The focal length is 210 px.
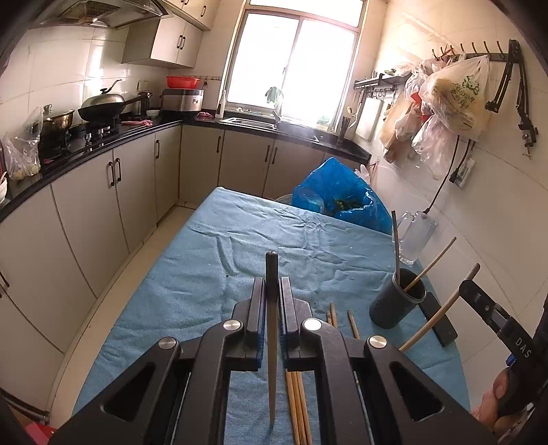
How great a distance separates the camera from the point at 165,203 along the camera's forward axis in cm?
152.2

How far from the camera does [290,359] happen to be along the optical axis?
0.221 feet

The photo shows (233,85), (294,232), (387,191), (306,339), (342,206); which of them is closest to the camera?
(306,339)

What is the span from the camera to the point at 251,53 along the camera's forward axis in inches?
60.28

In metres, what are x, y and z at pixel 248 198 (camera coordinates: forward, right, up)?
(0.640, -0.074, 0.096)

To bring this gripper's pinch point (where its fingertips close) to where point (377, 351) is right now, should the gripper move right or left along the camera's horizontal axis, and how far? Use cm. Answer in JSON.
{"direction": "right", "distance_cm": 3.8}

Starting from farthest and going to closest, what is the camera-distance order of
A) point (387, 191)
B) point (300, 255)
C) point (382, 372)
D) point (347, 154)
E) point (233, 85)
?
point (233, 85) > point (347, 154) > point (387, 191) > point (300, 255) > point (382, 372)

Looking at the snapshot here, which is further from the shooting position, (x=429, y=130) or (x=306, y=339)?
(x=429, y=130)

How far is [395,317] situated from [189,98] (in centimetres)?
168.8

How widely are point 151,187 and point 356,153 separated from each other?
153.3cm

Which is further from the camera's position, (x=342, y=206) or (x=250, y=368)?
(x=342, y=206)

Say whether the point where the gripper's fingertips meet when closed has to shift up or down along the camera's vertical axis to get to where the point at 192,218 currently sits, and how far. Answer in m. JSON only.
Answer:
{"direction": "up", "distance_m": 0.060}

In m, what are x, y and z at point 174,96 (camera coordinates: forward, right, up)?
(1.214, -0.730, 0.989)

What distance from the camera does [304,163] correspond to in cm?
148.9

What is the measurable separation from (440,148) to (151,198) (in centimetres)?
165.2

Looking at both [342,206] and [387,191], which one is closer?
[342,206]

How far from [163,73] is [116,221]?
1559mm

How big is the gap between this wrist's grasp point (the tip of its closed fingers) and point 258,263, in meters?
0.298

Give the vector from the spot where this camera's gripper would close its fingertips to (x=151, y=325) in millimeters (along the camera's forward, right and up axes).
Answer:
(123, -180, -109)

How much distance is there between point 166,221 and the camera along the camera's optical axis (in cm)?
157.6

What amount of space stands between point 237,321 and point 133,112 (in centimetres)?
193.4

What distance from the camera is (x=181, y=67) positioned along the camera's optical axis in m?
1.463

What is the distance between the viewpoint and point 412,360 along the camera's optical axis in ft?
0.928

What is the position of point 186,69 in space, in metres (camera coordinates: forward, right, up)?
(1.523, -0.853, 1.598)

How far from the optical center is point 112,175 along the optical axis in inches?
31.51

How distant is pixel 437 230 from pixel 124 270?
1663mm

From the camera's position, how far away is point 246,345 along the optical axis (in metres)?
0.074
